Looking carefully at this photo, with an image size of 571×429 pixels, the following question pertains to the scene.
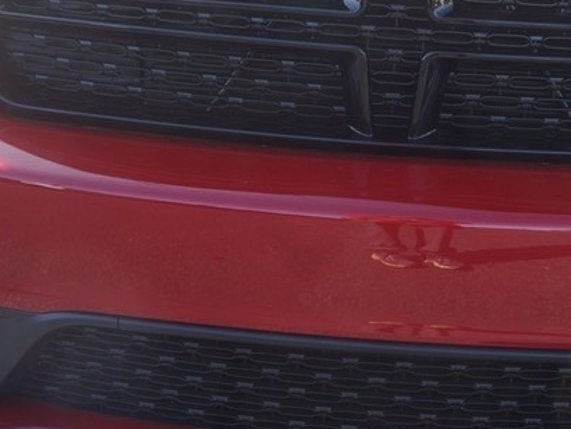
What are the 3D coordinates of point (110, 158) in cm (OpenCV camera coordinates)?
(-25, -8, 136)

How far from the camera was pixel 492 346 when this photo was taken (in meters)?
1.28

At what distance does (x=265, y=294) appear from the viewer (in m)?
1.30

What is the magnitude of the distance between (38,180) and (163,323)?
0.88 ft

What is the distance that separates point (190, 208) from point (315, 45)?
0.98ft

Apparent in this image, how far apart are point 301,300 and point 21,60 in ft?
1.91

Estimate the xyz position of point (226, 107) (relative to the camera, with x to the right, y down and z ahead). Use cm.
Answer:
(-9, -16, 140)

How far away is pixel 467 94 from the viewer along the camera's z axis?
4.42 feet

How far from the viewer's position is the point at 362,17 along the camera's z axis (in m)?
1.33

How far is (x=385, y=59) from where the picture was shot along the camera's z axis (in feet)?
4.41

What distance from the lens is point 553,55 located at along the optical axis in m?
1.32

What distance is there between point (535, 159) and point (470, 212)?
0.17 m

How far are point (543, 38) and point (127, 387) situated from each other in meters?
0.81

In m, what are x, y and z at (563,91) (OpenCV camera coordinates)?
(0.42, -0.18, 1.34)

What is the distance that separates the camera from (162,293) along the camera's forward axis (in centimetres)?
133

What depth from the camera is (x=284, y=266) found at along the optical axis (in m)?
1.28

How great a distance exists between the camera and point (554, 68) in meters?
1.32

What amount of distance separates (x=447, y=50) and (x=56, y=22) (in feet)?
1.95
